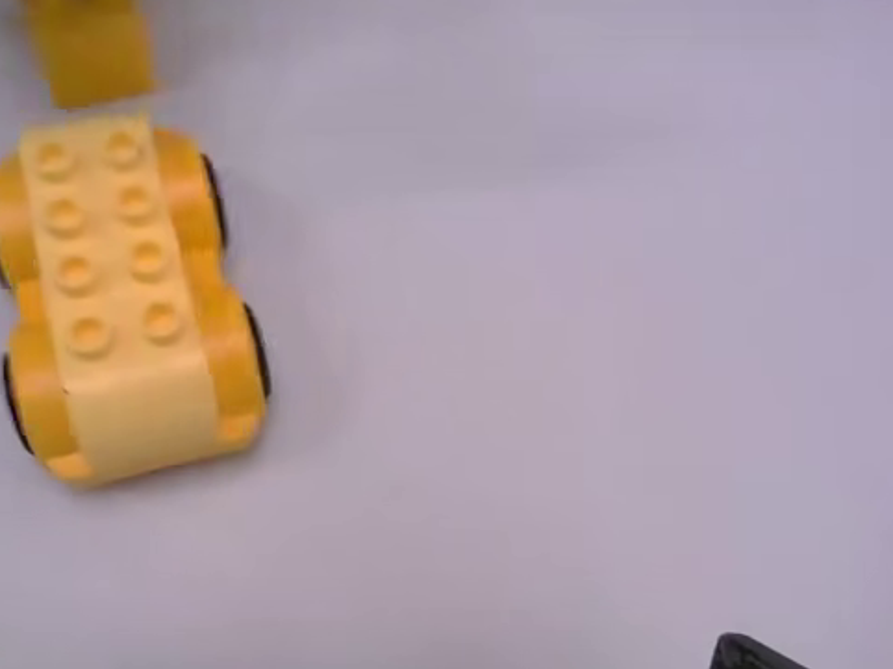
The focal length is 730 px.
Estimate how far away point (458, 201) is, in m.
0.233
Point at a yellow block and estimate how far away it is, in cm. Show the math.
Location: (95, 56)
Opposite edges: (30, 40), (142, 12)
Size in pixels = sqrt((142 - 30)^2 + (40 - 12)^2) = 115 px
Physical size ≈ 3.3 cm
Distance from the camera = focal length * physical size / size in pixels = 730 * 3.3 / 115 = 20.9 cm
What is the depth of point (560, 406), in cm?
21.2
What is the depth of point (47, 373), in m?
0.163
